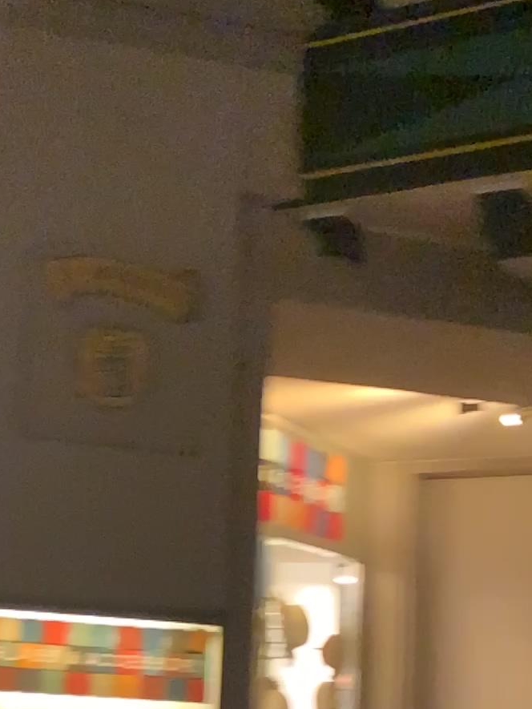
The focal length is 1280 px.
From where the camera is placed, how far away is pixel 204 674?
3086mm

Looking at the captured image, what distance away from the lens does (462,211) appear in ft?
11.5

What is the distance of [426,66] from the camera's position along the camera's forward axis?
3.40 metres

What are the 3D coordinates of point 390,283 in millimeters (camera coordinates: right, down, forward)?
(347, -197, 3676)

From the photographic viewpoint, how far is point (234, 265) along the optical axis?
3.49m

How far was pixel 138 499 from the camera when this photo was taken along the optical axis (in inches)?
124

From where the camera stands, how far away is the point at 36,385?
125 inches

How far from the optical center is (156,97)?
11.4 ft

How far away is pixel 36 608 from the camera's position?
299 centimetres

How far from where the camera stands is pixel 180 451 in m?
3.24
